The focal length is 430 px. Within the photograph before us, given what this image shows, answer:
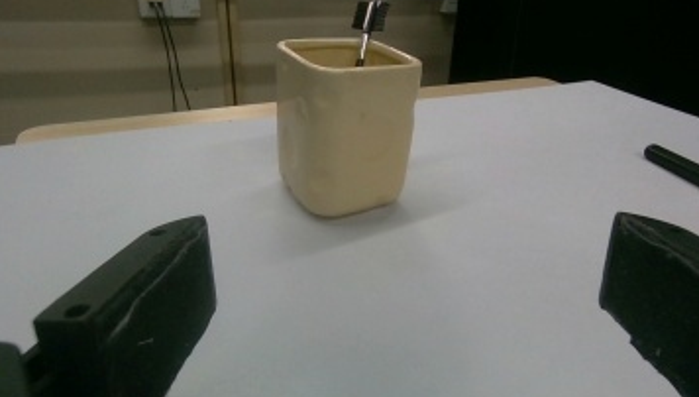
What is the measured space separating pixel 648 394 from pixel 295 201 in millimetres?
245

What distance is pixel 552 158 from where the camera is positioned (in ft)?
1.41

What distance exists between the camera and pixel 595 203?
35.3 centimetres

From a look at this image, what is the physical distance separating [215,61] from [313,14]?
1.303 ft

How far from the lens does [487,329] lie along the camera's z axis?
22.9 cm

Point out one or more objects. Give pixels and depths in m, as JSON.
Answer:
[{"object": "cup", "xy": [346, 124], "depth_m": 0.268}]

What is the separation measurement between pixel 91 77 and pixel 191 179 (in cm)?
117.9

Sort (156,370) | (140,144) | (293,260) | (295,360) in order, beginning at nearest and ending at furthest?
(156,370) < (295,360) < (293,260) < (140,144)

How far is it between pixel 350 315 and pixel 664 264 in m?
0.18

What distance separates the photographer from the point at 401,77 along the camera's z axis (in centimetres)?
27.1

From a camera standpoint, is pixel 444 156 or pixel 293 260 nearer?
pixel 293 260

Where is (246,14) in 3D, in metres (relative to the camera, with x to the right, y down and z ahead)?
(-0.344, -0.616, 1.447)

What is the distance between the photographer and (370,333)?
22.3cm

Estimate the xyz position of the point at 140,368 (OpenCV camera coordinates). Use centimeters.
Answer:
(-3.2, 2.6, 6.7)

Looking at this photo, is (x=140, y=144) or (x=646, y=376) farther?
(x=140, y=144)

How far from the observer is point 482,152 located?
42.6 centimetres

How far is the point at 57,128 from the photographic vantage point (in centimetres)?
47.9

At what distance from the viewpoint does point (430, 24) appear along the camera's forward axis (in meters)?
1.85
